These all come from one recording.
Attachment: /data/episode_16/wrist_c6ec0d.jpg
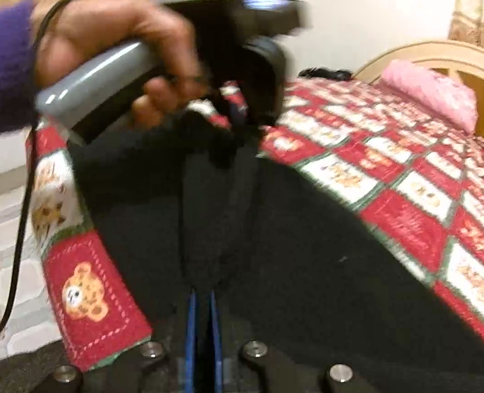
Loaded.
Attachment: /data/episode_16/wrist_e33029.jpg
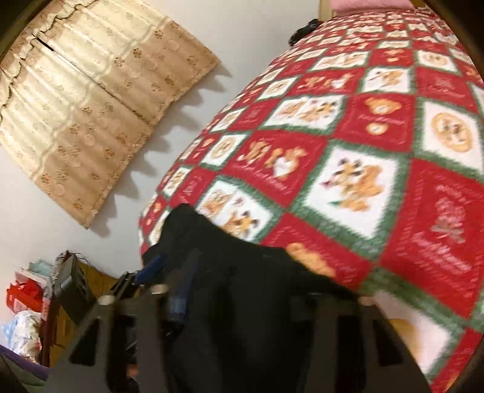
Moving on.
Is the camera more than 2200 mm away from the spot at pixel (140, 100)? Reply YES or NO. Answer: NO
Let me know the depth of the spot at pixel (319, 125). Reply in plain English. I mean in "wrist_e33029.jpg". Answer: It's 148 mm away.
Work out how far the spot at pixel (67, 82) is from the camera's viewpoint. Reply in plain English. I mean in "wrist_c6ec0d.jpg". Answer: The depth is 123 mm.
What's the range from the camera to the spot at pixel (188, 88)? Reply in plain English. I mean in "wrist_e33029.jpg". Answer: Close to 1077 mm.
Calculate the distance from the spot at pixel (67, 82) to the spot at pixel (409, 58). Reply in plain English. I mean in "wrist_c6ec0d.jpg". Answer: Approximately 1951 mm.
